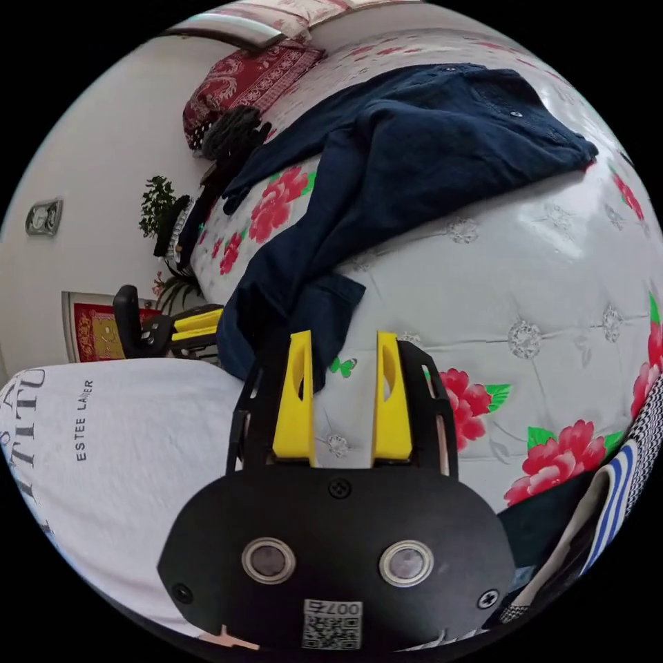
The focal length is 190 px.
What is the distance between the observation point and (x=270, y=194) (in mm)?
479

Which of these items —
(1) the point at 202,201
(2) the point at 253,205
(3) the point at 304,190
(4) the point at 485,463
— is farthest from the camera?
(1) the point at 202,201

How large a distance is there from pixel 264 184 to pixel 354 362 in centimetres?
66.6

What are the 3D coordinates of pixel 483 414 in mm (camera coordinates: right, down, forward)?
(174, 86, 173)

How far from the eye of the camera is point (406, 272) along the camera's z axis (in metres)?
0.24

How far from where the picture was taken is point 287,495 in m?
0.04

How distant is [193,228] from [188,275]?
965 mm

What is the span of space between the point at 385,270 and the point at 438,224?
9.8 centimetres

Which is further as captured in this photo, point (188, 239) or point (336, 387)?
point (188, 239)

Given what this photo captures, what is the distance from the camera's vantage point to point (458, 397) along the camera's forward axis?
19.3 centimetres

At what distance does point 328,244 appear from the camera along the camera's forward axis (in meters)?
0.27

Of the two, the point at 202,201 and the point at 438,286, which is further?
the point at 202,201

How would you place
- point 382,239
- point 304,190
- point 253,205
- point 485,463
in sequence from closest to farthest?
1. point 485,463
2. point 382,239
3. point 304,190
4. point 253,205

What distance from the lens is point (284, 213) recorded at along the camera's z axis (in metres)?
0.41

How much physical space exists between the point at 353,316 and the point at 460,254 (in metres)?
0.17

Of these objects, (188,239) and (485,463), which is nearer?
(485,463)

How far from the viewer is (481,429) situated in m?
0.17

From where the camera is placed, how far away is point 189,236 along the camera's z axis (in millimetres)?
935

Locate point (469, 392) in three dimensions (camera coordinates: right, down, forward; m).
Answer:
(0.159, 0.062, 0.186)

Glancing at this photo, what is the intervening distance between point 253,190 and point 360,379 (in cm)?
75.0

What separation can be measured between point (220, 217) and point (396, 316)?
0.99 m

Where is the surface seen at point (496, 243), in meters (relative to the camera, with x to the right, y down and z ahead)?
(0.195, -0.113, 0.164)

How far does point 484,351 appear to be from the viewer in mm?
179
